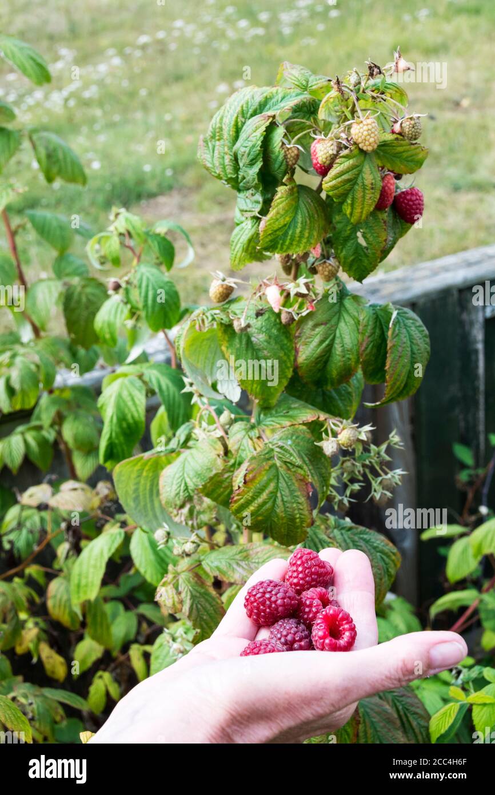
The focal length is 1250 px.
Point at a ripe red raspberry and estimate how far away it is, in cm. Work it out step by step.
Location: (270, 601)
Opposite edges: (244, 609), (296, 594)
Size in pixels = sqrt((296 - 244)**2 + (609 - 594)**2) = 54 px
Physical size ~ 2.4 cm
Distance from the camera = focal length * physical size / size in pixels = 1250 * 2.4 / 54 = 55.6 cm
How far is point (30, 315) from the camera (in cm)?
79.9
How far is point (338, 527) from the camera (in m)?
0.651
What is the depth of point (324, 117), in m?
0.558
